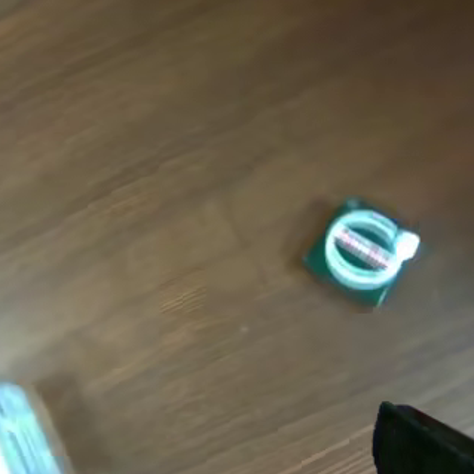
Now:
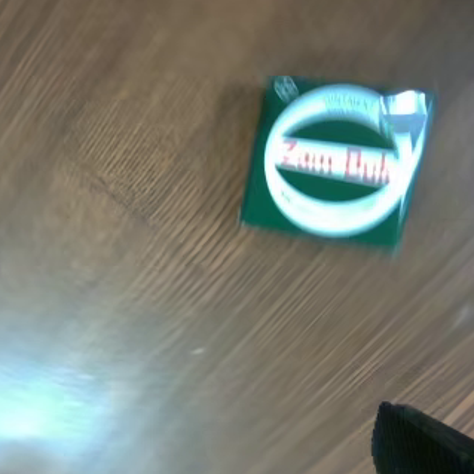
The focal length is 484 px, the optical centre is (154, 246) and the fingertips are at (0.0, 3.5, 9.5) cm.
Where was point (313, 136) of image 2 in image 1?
[358, 231]
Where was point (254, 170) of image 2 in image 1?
[322, 237]
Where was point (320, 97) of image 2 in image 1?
[368, 214]
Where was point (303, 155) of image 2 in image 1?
[350, 238]
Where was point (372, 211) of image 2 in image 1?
[373, 279]
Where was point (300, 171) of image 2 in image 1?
[345, 246]
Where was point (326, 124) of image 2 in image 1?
[366, 229]
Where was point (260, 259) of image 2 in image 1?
[301, 290]
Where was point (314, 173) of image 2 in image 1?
[351, 249]
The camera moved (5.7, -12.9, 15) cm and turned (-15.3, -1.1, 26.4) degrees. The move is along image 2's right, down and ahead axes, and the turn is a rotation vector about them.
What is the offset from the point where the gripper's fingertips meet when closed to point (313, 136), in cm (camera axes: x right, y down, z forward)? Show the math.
Same point in image 1: (358, 231)
Lens distortion: small
Corrected for the turn = (358, 231) rotated by (15.3, 1.1, -26.4) degrees = (323, 0)
Parallax in y = 0 - 136 = -136 px
Pixels from centre = 0 - 246 = -246 px
Depth = (focal length * move down - pixels from centre * move ahead) / parallax = (484 * (-12.9) - (-246) * 15) / (-136) = (-6243.6 - (-3690)) / (-136) = -2553.6 / (-136) = 18.8 cm
Right of the camera = (x - centre x) * depth / focal length = (313 - 154) * 18.8 / 484 = 6.2 cm
Down from the camera = (y - centre y) * depth / focal length = (136 - 246) * 18.8 / 484 = -4.3 cm
From the fingertips = (right, down, depth) - fingertips = (6.2, -4.3, 18.8) - (0.0, 3.5, 9.5) = (6.2, -7.8, 9.3) cm
Between the fingers? no
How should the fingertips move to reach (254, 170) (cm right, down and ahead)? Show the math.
Same point in image 1: (322, 237)
Lens distortion: small
Corrected for the turn = (322, 237) rotated by (15.3, 1.1, -26.4) degrees = (289, 25)
Parallax in y = 25 - 170 = -145 px
Pixels from centre = 25 - 246 = -221 px
Depth = (focal length * move down - pixels from centre * move ahead) / parallax = (484 * (-12.9) - (-221) * 15) / (-145) = (-6243.6 - (-3315)) / (-145) = -2928.6 / (-145) = 20.2 cm
Right of the camera = (x - centre x) * depth / focal length = (254 - 154) * 20.2 / 484 = 4.2 cm
Down from the camera = (y - centre y) * depth / focal length = (170 - 246) * 20.2 / 484 = -3.2 cm
From the fingertips = (right, down, depth) - fingertips = (4.2, -3.2, 20.2) - (0.0, 3.5, 9.5) = (4.2, -6.7, 10.7) cm
Between the fingers? no
